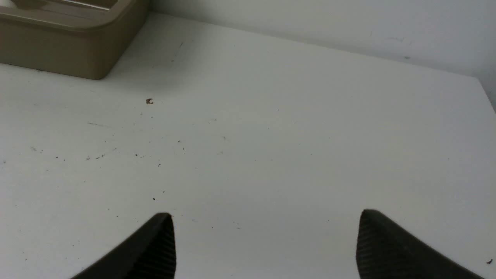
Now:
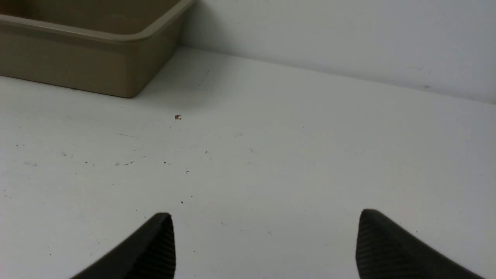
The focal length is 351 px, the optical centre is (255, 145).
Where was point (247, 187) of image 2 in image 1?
[219, 179]
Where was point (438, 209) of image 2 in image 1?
[402, 197]
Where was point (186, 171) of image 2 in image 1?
[159, 164]
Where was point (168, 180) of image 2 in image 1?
[140, 175]
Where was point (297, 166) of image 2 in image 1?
[269, 154]
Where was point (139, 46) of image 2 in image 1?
[103, 30]
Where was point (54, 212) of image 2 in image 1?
[27, 214]
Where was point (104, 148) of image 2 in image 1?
[74, 140]
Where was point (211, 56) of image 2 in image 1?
[185, 25]
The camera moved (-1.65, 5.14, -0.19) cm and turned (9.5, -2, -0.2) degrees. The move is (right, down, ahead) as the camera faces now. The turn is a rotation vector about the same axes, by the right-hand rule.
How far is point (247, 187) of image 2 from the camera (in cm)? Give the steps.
Match in image 1: (219, 179)
Lens distortion: small
With the camera's turn undone = (219, 179) rotated by (-9.5, 2, 0.2) degrees = (230, 239)
Shift in y = 239 − 187 = 52 px
Pixels from centre = 239 − 145 = 94 px
Depth = (focal length × move down − pixels from centre × move ahead) ÷ shift = (351 × 5.14 − 94 × (-0.19)) ÷ 52 = (1804.14 − (-17.86)) ÷ 52 = 1822 ÷ 52 = 35.0 cm
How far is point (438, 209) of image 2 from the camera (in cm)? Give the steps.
Match in image 1: (402, 197)
Lens distortion: small
With the camera's turn undone = (402, 197) rotated by (-9.5, 2, 0.2) degrees = (423, 260)
Shift in y = 260 − 209 = 51 px
Pixels from centre = 260 − 145 = 115 px
Depth = (focal length × move down − pixels from centre × move ahead) ÷ shift = (351 × 5.14 − 115 × (-0.19)) ÷ 51 = (1804.14 − (-21.85)) ÷ 51 = 1825.99 ÷ 51 = 35.8 cm
